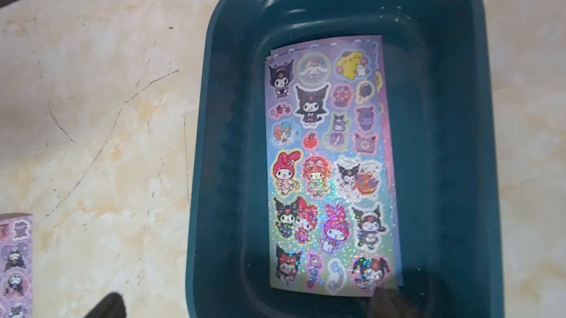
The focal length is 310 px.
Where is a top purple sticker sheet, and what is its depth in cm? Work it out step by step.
Location: (331, 163)
Endpoints: (267, 169), (393, 165)
Apparent span = √((393 − 267)² + (169 − 165)²) = 126 px
Actual span ≈ 9.2 cm
Distance = focal length × actual span / apparent span = 310 × 9.2 / 126 = 22.6 cm
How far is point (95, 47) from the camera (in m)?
0.338
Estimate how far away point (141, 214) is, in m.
0.286
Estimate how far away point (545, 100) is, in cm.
20.3
